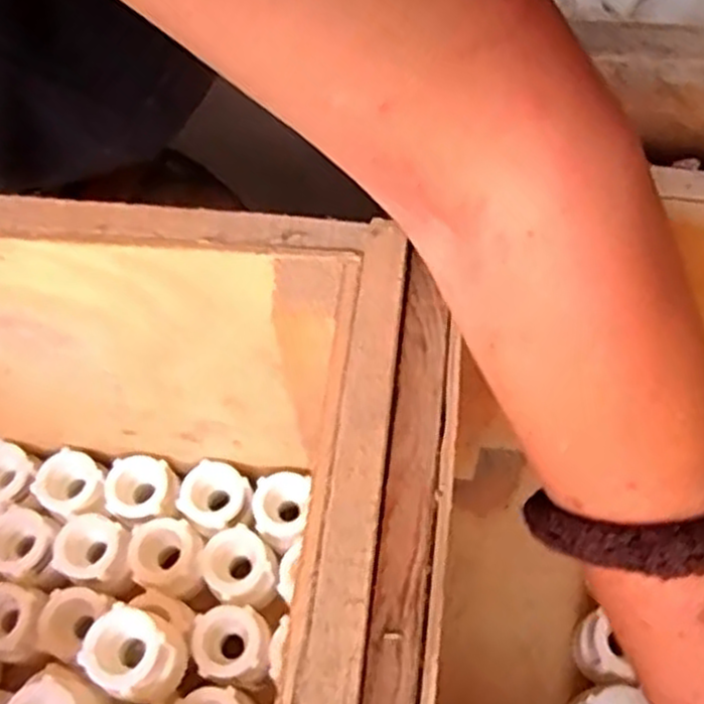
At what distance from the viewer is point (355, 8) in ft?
0.554

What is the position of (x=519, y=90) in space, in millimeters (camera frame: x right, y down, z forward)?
(40, -63, 190)

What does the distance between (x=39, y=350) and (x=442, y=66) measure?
24.3cm

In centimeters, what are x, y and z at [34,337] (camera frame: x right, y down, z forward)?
(-13.6, -0.6, 34.2)

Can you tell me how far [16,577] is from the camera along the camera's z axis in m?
0.434

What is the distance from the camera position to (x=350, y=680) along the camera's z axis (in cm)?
20.2

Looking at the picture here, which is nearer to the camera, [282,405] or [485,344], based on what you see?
[485,344]

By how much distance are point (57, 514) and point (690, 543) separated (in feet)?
1.149

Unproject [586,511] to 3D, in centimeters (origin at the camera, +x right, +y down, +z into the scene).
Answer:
(7.3, 5.0, 24.4)

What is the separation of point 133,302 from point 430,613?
0.537 feet

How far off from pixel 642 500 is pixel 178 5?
18.1 cm

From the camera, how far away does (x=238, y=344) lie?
1.068 feet

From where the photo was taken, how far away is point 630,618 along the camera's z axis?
25.7 centimetres

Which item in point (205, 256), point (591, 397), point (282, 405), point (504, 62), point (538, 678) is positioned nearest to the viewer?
point (504, 62)

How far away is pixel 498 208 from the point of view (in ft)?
0.672

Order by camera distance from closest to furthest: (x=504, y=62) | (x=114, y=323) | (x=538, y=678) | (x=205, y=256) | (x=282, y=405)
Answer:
(x=504, y=62) < (x=205, y=256) < (x=114, y=323) < (x=282, y=405) < (x=538, y=678)

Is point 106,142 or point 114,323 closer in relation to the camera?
point 106,142

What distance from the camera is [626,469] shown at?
22.8 centimetres

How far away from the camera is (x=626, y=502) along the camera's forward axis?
23.5 centimetres

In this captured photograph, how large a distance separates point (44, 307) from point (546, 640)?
321 mm

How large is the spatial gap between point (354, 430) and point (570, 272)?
0.077 metres

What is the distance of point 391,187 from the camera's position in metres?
0.222

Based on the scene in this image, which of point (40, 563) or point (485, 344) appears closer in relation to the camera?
point (485, 344)
